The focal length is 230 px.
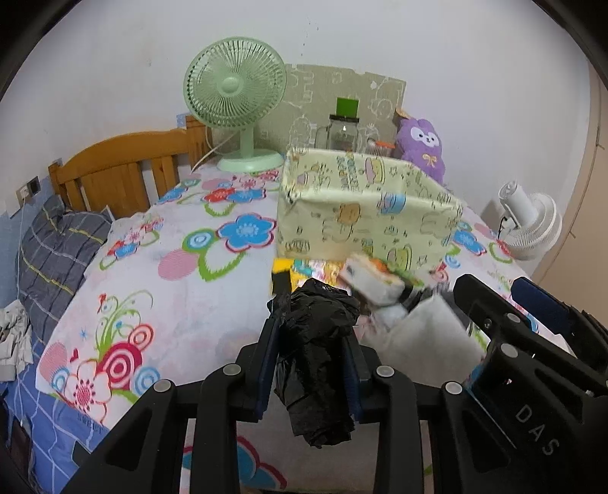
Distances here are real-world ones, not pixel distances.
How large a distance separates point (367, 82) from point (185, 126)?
548 mm

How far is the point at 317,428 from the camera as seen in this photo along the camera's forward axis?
0.081 m

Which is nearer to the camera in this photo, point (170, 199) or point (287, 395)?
point (287, 395)

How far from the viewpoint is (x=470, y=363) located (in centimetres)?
13.4

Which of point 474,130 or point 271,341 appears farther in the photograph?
point 474,130

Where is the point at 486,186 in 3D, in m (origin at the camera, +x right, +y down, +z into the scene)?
(0.679, -0.297, 0.651)

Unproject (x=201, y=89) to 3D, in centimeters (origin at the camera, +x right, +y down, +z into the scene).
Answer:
(-21.0, -35.3, 33.5)

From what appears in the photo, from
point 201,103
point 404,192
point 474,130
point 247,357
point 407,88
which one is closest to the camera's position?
point 247,357

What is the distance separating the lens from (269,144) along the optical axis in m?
0.623

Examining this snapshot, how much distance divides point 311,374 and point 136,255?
0.973 ft

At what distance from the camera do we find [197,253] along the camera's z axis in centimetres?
27.2

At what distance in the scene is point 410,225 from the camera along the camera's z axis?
220 mm

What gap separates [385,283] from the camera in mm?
178

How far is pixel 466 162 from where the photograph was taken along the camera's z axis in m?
0.608

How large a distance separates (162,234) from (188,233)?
47mm

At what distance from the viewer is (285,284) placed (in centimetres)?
21.0

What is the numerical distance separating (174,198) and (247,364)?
0.422m

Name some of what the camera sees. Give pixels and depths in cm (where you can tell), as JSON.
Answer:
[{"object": "crumpled black bag", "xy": [317, 344], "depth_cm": 9.9}, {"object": "white fan", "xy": [532, 224]}, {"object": "purple plush", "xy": [421, 146], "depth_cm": 49.9}, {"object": "pale yellow fabric box", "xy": [364, 212], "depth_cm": 20.5}, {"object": "flowered bedspread", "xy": [159, 266], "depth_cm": 24.9}, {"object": "jar", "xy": [341, 130], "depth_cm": 47.4}]
